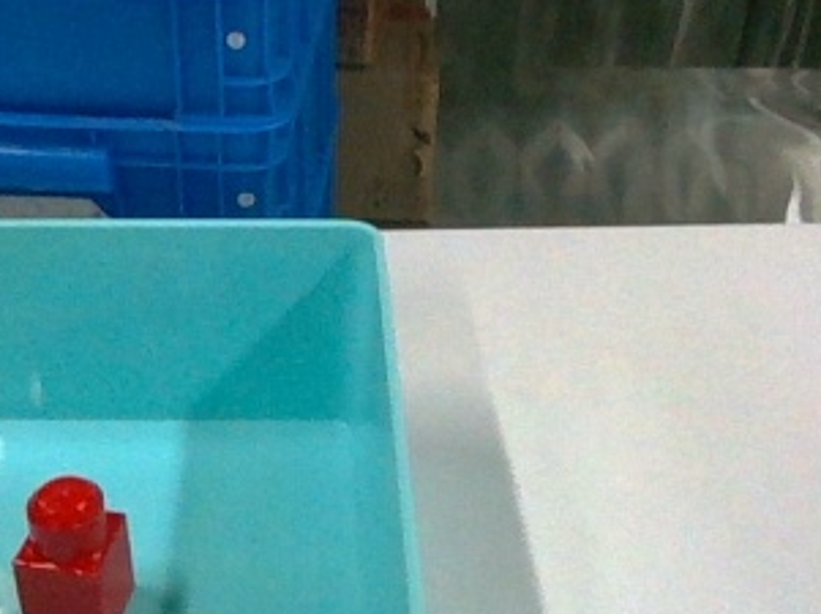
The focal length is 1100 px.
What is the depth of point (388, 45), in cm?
113.1
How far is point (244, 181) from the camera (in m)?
0.690
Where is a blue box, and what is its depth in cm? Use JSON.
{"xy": [197, 367], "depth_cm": 47.7}
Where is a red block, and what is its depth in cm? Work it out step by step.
Pixel: (72, 566)
Edge pixels: (15, 563), (132, 563)
Apparent size = 132 - 15 = 117 px
Physical size ≈ 4.1 cm
Distance from the camera = focal length × physical size / apparent size = 1100 × 4.1 / 117 = 38.5 cm
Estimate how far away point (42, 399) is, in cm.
48.3
